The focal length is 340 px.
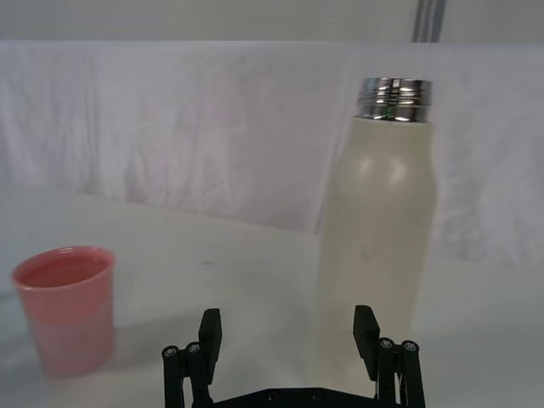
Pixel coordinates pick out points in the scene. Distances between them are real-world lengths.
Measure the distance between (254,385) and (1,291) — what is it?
0.302 metres

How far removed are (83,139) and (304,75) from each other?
1.688 feet

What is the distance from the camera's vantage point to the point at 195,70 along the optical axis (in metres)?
0.615

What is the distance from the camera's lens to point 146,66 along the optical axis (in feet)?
2.113

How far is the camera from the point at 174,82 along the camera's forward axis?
0.634 meters

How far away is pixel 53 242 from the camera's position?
1.571 feet

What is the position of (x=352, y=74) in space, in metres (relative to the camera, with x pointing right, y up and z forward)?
(0.123, 0.215, 0.531)

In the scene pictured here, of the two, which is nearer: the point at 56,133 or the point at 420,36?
the point at 420,36

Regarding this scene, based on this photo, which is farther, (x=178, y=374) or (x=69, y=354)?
(x=69, y=354)

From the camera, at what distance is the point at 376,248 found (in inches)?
7.06

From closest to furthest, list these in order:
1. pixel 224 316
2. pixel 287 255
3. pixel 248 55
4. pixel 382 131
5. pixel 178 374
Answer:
1. pixel 178 374
2. pixel 382 131
3. pixel 224 316
4. pixel 287 255
5. pixel 248 55

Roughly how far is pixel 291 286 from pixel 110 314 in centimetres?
20.3

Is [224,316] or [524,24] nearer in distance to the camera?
[224,316]

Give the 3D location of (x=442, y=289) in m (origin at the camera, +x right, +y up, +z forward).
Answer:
(0.205, -0.099, 0.409)

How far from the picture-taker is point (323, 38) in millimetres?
761

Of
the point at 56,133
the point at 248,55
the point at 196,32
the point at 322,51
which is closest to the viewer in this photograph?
the point at 322,51

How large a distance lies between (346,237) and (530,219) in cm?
47.3

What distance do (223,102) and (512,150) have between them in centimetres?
47.5

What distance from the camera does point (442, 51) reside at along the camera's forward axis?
1.598ft

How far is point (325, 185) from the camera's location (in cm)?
59.3

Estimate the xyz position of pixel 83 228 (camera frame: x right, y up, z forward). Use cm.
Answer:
(-30.8, -3.1, 53.5)

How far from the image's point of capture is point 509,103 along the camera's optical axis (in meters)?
0.476

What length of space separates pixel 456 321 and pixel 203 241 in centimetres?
34.7
